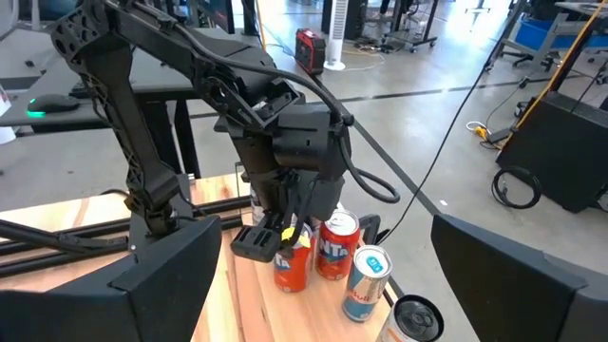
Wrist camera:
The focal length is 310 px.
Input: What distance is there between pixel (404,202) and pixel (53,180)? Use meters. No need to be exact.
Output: 2.3
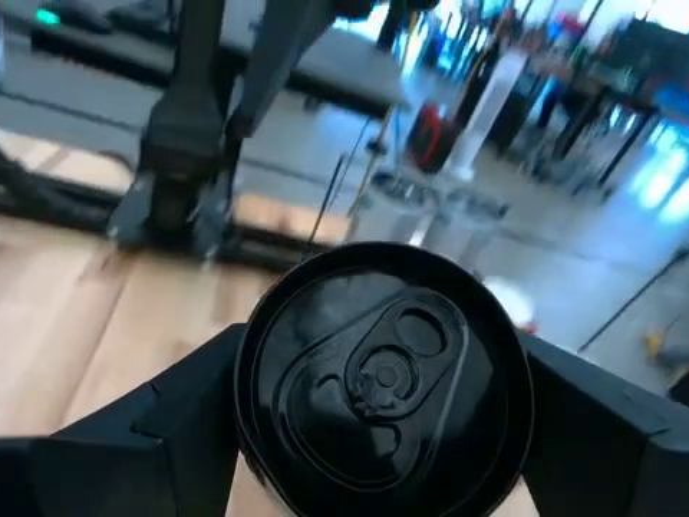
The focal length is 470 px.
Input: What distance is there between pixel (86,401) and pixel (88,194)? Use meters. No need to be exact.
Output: 0.3
